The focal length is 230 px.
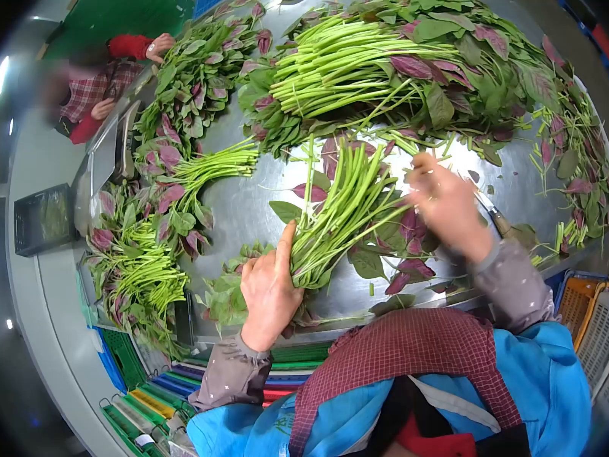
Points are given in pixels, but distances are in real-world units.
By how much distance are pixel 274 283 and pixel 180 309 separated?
2.025 feet

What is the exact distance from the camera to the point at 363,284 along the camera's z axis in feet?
1.41

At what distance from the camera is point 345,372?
22.8cm

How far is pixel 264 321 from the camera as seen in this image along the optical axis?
11.00 inches

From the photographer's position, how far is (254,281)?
0.30 m

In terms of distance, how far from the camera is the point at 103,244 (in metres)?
0.53

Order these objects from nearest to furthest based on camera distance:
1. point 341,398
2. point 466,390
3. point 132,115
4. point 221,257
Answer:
point 466,390 → point 341,398 → point 221,257 → point 132,115

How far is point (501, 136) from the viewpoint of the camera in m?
0.31

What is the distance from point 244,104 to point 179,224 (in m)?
0.32

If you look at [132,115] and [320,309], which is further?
[132,115]

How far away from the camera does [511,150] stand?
30.2 centimetres

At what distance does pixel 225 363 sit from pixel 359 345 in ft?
0.57

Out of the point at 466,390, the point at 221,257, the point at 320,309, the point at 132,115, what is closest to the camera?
the point at 466,390

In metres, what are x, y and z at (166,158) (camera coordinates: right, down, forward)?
(-0.367, -0.188, 0.522)

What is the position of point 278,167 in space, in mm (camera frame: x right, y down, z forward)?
(-56, -129, 482)

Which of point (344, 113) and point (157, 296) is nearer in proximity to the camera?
point (344, 113)

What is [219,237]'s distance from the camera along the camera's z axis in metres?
0.55

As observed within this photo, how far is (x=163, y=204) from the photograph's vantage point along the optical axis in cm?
52.2

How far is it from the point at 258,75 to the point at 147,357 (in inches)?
75.98

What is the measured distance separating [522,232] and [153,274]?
2.968 feet

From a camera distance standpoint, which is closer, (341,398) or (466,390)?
(466,390)

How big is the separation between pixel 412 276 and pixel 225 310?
0.33m

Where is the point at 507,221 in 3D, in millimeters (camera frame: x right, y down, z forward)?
(374, -16, 309)
